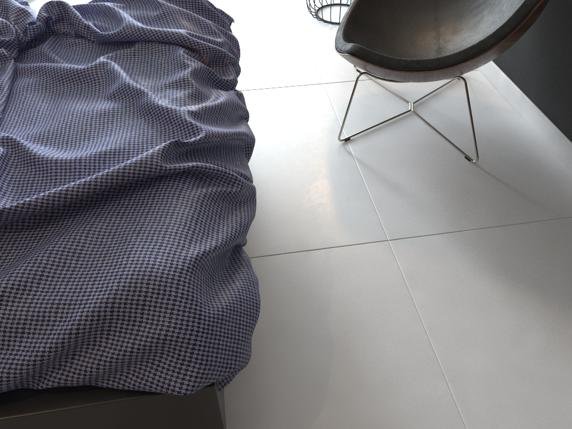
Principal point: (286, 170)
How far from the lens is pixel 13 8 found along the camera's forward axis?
5.60 feet

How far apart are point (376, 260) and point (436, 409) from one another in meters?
0.50

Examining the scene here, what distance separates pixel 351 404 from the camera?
51.9 inches

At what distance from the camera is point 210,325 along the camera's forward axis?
3.31ft

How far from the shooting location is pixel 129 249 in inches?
41.3

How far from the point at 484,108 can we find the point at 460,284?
3.60 ft

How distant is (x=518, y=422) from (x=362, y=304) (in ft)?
1.67

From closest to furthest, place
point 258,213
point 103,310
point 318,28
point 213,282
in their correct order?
point 103,310, point 213,282, point 258,213, point 318,28

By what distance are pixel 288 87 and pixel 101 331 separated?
1755 millimetres

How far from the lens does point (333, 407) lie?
131 cm

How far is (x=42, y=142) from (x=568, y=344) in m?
1.61

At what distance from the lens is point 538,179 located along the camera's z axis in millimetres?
1994

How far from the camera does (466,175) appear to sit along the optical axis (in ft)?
6.60

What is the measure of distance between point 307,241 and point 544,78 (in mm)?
1289

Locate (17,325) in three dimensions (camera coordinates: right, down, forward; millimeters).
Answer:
(-530, 307, 973)

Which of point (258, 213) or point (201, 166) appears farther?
point (258, 213)

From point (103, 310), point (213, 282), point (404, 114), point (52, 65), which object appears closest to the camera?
point (103, 310)

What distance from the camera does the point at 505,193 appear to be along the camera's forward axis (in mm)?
1930

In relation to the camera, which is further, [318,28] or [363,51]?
[318,28]

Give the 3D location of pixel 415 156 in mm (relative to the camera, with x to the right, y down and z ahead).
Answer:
(554, -59, 2104)

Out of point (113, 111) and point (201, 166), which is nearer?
point (201, 166)

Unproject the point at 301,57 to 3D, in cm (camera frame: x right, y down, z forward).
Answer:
(9, -63, 276)

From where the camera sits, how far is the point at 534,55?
2185mm
